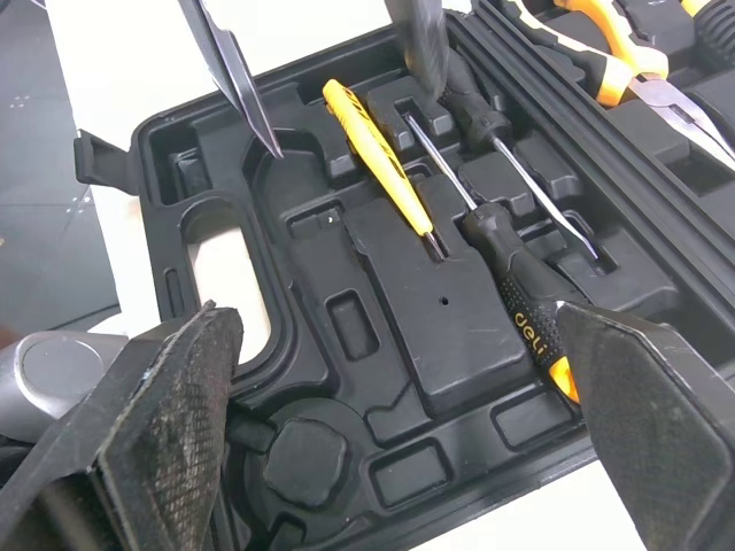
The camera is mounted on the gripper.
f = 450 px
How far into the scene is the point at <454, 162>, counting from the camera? about 8.3 in
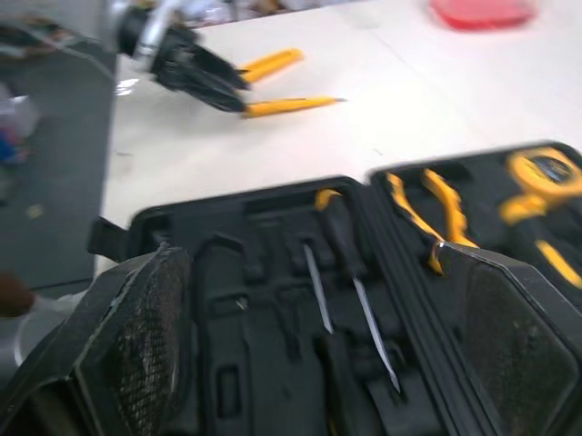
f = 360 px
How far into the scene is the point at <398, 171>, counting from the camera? about 11.6 in
